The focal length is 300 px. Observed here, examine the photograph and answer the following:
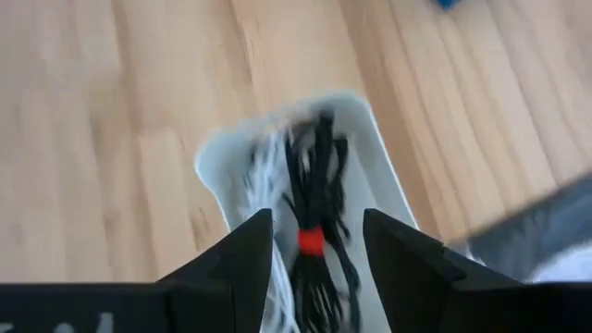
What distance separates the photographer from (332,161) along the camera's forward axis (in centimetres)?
25.2

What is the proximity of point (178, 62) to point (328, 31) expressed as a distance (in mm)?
165

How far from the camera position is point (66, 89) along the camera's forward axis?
331 mm

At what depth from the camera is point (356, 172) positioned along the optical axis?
0.947 feet

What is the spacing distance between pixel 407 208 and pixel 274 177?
128 mm

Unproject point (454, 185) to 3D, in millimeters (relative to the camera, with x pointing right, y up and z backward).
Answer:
(151, -16, -279)

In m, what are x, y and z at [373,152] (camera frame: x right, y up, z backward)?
(0.072, 0.015, -0.271)

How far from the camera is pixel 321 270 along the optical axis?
0.807ft

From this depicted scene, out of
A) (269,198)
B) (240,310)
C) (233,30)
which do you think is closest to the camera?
(240,310)

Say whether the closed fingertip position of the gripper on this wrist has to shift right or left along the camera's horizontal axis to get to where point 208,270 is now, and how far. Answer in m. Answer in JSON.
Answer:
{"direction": "left", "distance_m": 0.028}

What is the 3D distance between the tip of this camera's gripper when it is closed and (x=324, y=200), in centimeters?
14.4

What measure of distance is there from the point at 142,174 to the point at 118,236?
0.066 m

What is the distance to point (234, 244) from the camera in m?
0.074

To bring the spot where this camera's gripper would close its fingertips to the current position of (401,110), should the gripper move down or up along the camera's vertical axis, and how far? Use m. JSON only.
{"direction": "up", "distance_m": 0.076}

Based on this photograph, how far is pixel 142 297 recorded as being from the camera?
3.4 centimetres

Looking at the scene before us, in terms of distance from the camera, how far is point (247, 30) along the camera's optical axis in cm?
32.3

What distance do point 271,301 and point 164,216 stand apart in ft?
0.460

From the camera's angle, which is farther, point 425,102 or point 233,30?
point 233,30

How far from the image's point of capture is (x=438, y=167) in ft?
0.930

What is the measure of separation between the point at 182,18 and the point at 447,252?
1.185 ft

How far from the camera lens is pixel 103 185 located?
30.8 centimetres

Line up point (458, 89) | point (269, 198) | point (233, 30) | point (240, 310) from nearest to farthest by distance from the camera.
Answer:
1. point (240, 310)
2. point (269, 198)
3. point (458, 89)
4. point (233, 30)

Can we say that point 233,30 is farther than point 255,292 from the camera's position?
Yes

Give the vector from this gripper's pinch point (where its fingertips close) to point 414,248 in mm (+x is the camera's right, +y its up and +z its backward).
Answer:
(19, -1, 36)

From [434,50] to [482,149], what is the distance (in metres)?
0.110

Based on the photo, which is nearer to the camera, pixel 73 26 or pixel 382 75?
pixel 382 75

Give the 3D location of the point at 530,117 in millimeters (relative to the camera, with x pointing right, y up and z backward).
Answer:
(227, 48, -284)
